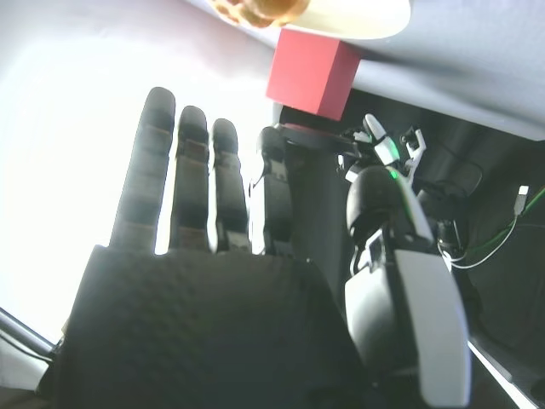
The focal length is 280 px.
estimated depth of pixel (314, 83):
466 millimeters
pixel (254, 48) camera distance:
733 millimeters
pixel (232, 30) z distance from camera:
672 millimeters
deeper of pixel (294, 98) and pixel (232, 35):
Pixel (232, 35)
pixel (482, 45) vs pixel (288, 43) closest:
Pixel (482, 45)
